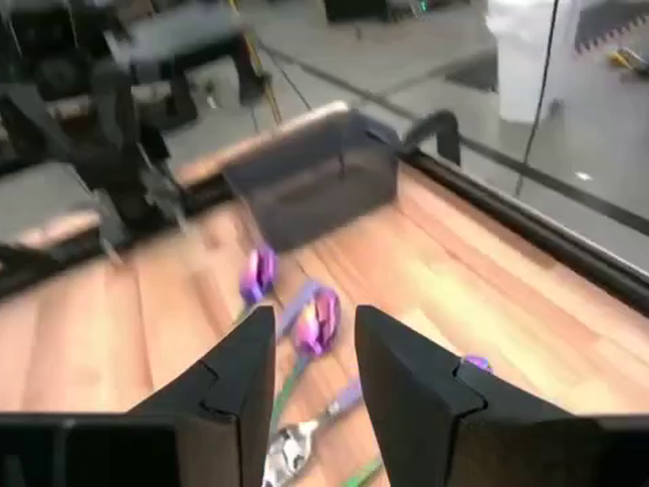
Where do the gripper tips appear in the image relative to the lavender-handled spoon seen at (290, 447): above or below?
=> above
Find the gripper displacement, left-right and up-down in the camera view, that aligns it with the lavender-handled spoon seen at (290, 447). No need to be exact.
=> 0.00 metres left, 0.20 metres down
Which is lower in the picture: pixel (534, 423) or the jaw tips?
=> pixel (534, 423)
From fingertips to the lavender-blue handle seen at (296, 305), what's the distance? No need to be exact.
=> 0.33 metres
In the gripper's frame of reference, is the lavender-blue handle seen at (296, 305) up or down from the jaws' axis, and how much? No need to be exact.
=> 0.15 metres down
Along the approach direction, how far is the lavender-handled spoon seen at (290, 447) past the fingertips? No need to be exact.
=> 0.15 metres
